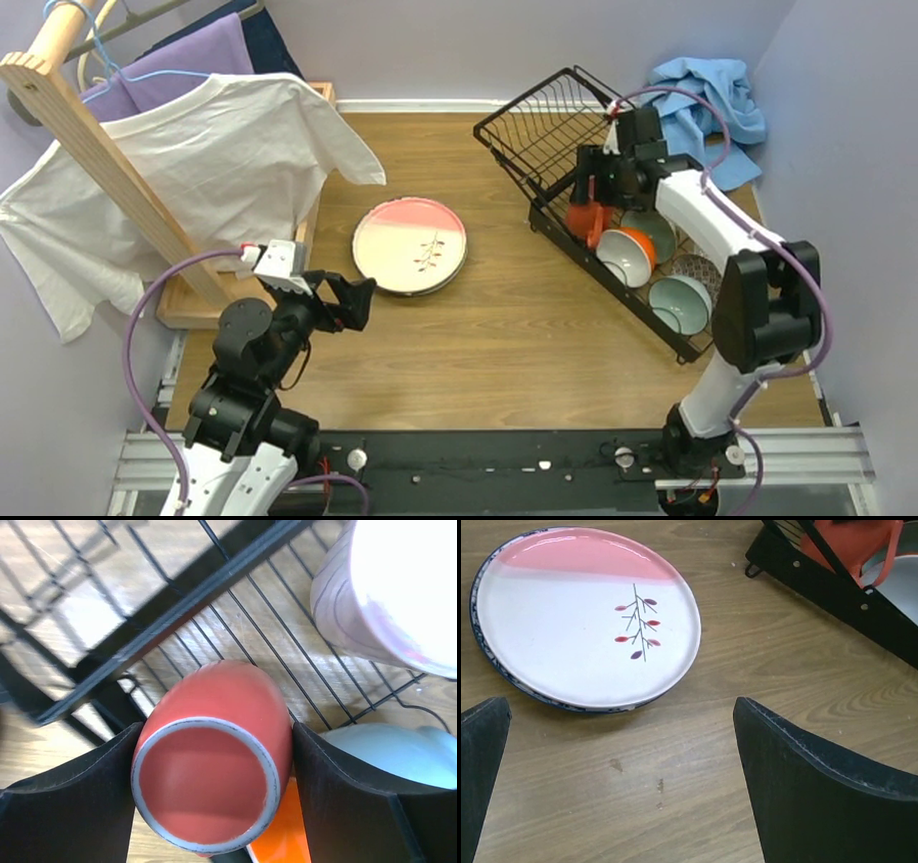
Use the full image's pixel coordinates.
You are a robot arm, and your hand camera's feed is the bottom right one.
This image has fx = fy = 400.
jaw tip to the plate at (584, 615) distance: 23.4 cm
